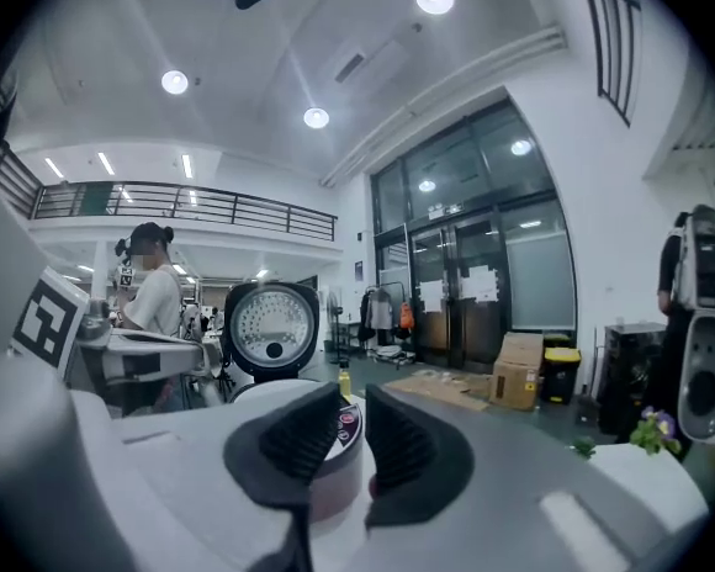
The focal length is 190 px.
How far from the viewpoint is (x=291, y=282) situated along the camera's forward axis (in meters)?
0.504

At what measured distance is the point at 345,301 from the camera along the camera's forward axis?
4.676 metres

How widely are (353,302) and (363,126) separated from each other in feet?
13.309

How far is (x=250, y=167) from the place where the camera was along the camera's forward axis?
12.547 feet

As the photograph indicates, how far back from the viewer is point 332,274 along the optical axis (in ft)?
17.174

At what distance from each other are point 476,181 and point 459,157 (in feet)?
2.192

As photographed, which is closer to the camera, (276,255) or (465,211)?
(465,211)

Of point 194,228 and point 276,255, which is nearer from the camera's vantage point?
point 194,228

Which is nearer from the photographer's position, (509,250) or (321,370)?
(509,250)

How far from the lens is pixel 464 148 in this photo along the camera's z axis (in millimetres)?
2700

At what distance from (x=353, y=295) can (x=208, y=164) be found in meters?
4.689

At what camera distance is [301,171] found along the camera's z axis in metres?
4.618

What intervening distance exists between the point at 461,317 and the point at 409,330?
36.91 inches

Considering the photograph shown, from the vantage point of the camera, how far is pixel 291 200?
442.7 centimetres

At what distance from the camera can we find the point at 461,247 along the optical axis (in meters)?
2.792

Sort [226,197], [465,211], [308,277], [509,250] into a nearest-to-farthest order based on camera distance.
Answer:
[509,250] → [465,211] → [226,197] → [308,277]

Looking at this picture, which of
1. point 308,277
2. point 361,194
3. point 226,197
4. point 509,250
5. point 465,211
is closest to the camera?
point 509,250

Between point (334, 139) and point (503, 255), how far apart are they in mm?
4280

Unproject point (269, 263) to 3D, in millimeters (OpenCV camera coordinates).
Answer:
(-2514, -668, 5012)

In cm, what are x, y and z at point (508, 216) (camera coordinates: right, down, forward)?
(221.0, -104.4, 222.7)

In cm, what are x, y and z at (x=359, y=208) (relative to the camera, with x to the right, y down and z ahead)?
(4.9, -190.1, 441.9)

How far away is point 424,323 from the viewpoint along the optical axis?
10.742 feet

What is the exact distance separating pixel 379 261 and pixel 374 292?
998mm
